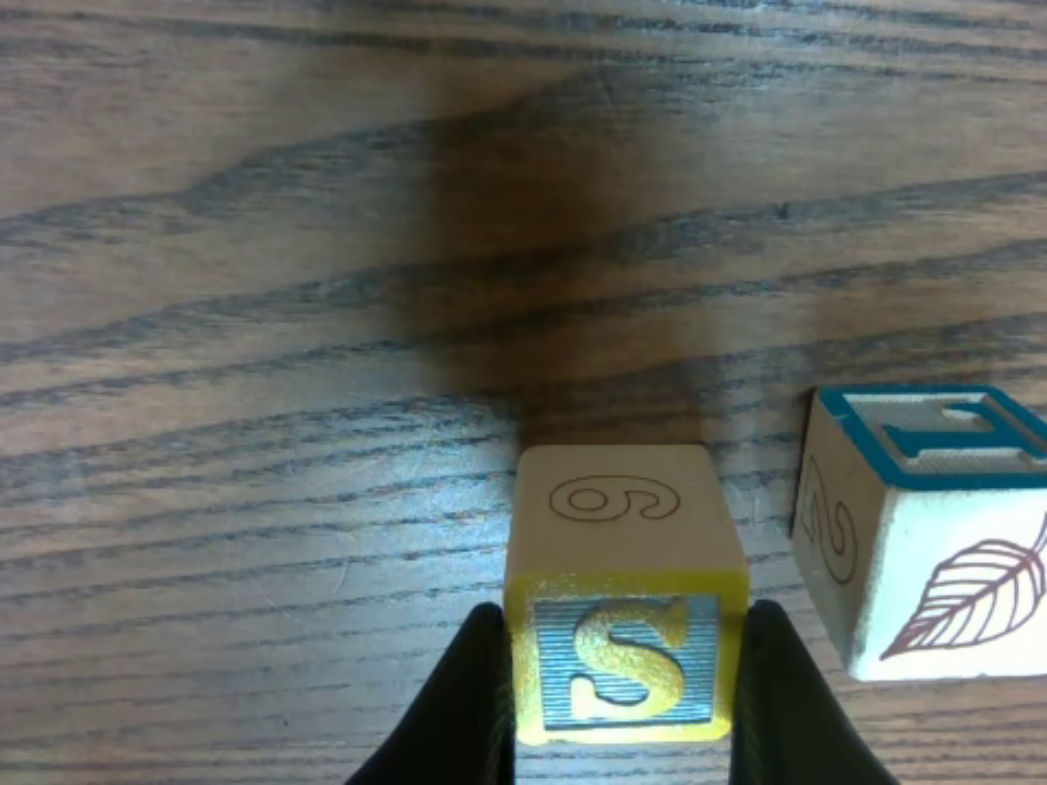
the wooden block at x=627, y=587 aperture needed = 2.9 centimetres
camera range to the reddish-brown drawing at x=594, y=498 = 9.6 centimetres
camera range to the leaf drawing at x=987, y=587 = 8.7 centimetres
the wooden block at x=627, y=587 distance from lens = 8.4 centimetres
